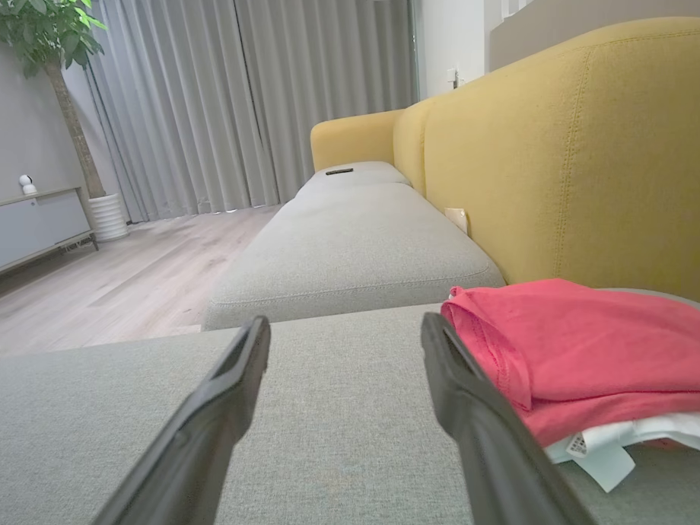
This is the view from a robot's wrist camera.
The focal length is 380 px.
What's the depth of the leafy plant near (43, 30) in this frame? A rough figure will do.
2669 millimetres

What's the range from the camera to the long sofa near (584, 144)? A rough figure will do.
513 millimetres

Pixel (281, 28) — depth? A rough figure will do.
3410 millimetres

